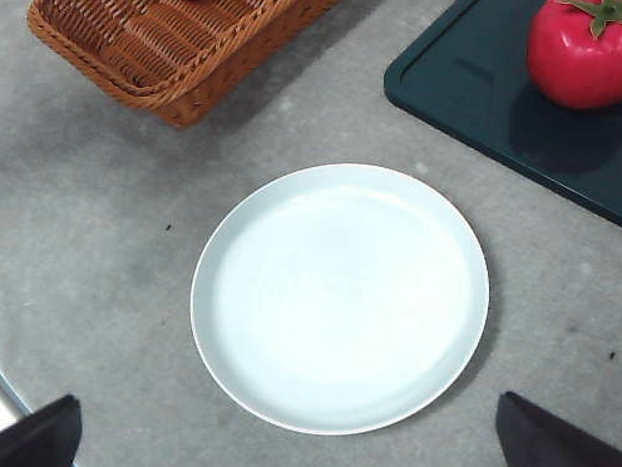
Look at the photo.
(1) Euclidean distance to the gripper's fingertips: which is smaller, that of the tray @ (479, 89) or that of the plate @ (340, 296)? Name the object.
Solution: The plate.
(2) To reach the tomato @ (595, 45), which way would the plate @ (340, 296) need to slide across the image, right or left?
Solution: Right.
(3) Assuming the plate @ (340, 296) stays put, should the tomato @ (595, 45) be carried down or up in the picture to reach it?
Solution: Down.
